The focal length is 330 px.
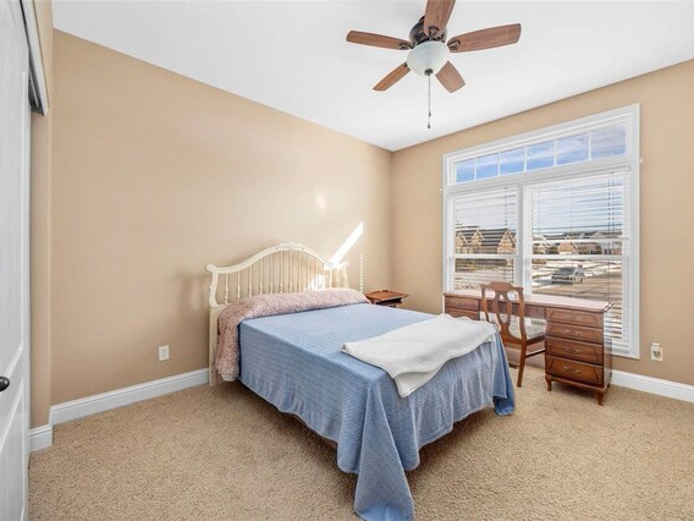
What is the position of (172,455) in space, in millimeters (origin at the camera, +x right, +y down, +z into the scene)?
(-1017, 1144, 1968)

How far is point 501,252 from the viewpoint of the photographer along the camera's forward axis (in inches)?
145

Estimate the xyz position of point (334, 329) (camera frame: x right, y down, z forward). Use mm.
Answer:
(-88, 500, 2388)

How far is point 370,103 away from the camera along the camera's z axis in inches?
130

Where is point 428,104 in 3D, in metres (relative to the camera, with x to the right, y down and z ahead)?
(0.81, -1.55, 3.23)

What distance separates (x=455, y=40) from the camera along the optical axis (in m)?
1.89

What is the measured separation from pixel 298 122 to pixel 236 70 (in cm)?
99

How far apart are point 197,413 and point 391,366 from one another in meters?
1.67

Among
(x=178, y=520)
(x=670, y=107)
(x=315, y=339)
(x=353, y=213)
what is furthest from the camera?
(x=353, y=213)

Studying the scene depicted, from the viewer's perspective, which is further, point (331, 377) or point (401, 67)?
point (401, 67)

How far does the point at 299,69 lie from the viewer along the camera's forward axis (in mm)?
2739

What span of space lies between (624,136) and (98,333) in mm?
4645

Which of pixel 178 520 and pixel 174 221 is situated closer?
pixel 178 520

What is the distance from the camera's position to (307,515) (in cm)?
151

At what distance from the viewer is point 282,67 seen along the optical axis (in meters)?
2.73

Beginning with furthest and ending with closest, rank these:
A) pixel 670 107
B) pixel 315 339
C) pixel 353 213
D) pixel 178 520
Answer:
pixel 353 213
pixel 670 107
pixel 315 339
pixel 178 520

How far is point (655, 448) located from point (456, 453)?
1.23 m

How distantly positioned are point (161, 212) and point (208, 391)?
1547 millimetres

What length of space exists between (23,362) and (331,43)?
2552 millimetres

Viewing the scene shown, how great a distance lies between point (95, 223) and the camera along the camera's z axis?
2469mm

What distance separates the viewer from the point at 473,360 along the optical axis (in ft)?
6.91

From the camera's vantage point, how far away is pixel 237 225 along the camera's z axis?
3.21 meters
